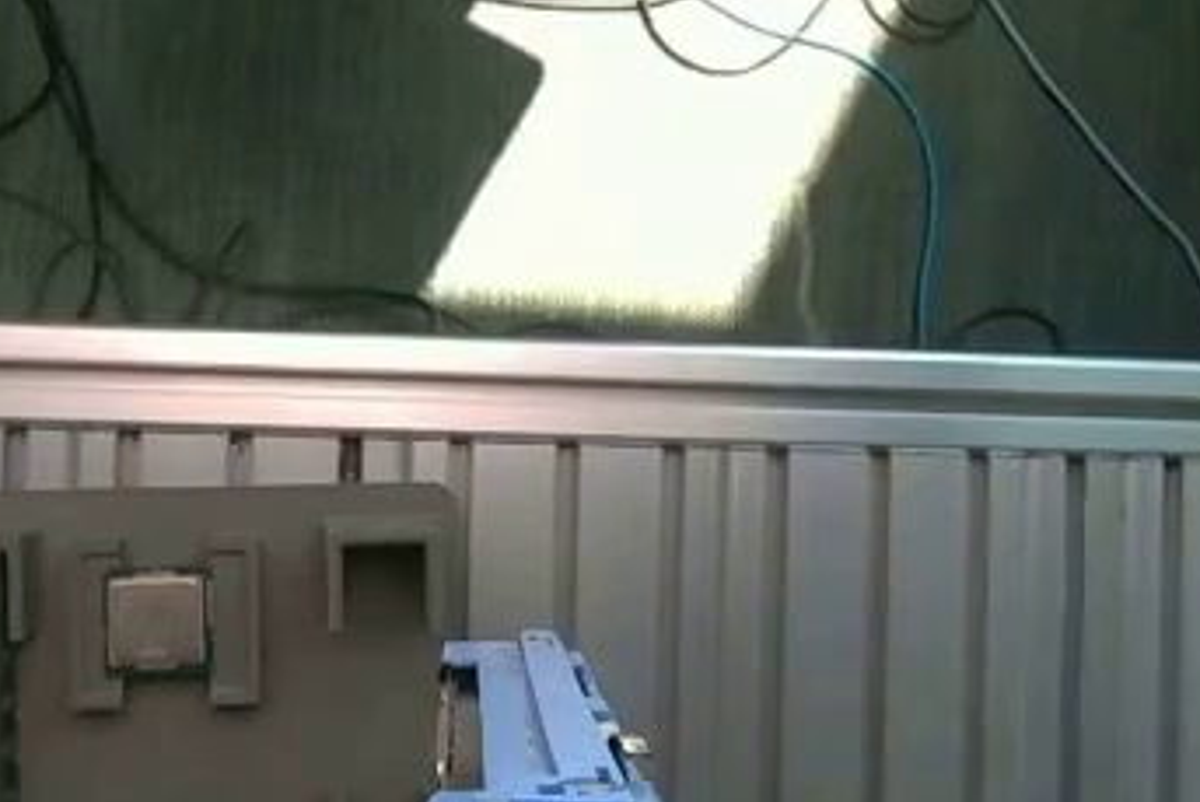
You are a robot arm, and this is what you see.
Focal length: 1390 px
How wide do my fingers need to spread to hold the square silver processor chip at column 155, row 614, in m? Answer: About 0.033 m across.
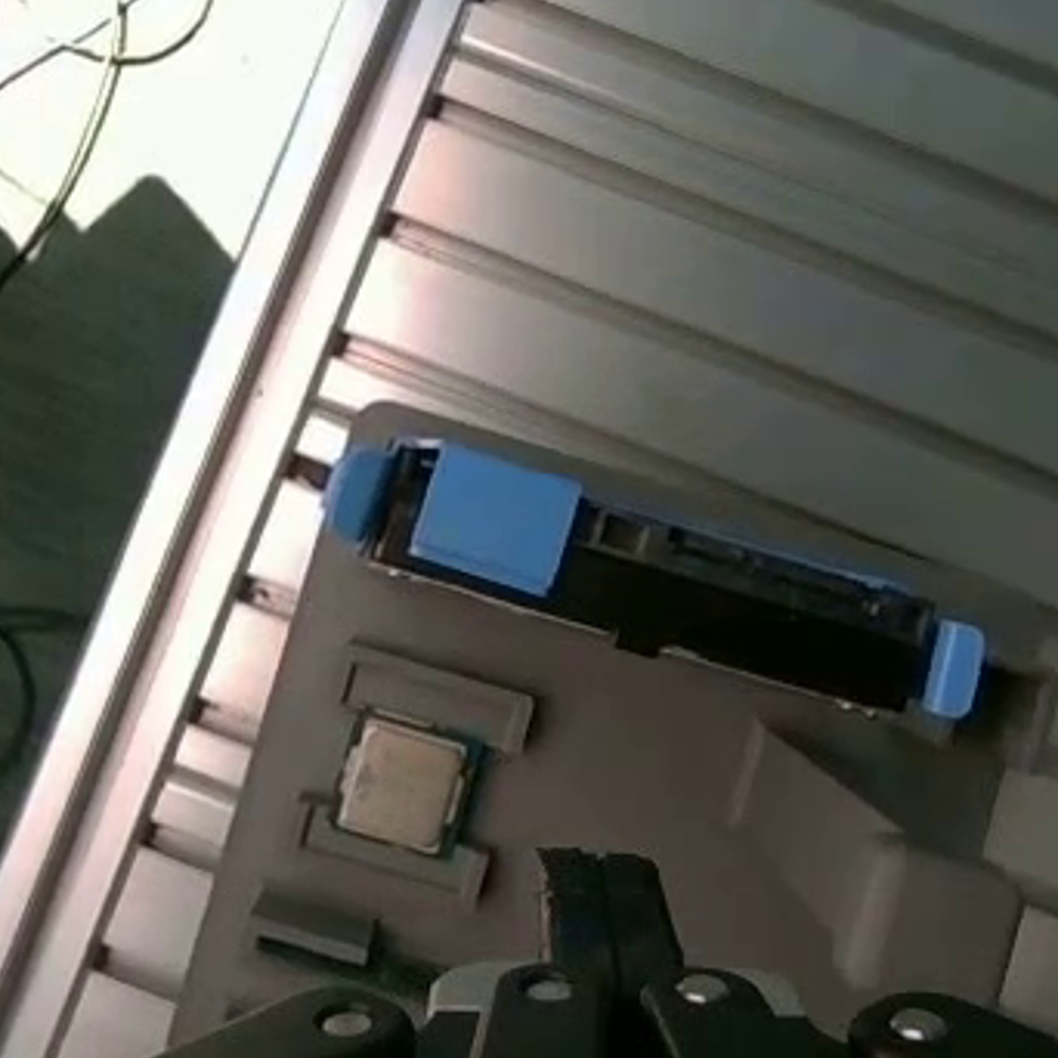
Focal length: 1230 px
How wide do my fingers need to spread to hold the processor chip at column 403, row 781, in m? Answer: About 0.035 m across.
